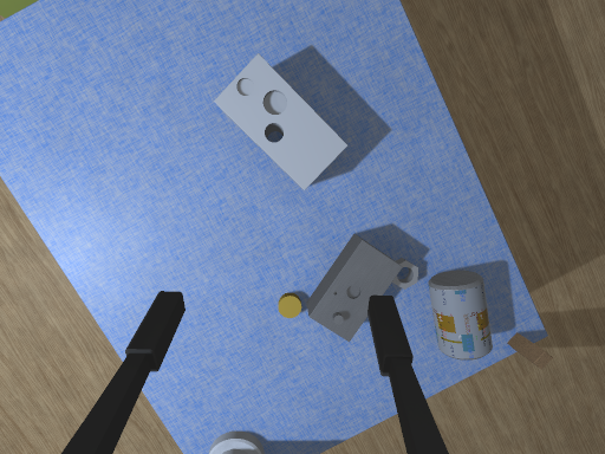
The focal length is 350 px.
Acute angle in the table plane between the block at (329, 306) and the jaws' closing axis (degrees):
57
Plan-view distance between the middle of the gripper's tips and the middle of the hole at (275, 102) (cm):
14
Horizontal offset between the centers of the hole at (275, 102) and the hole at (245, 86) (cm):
4
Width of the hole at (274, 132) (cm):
2
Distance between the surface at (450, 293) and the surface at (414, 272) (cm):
6
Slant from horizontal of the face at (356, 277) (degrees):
0
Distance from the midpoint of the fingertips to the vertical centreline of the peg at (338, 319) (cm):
16
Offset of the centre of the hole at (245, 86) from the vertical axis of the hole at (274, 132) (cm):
6
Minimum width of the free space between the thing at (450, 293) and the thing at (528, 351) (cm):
6
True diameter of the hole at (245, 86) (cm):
2
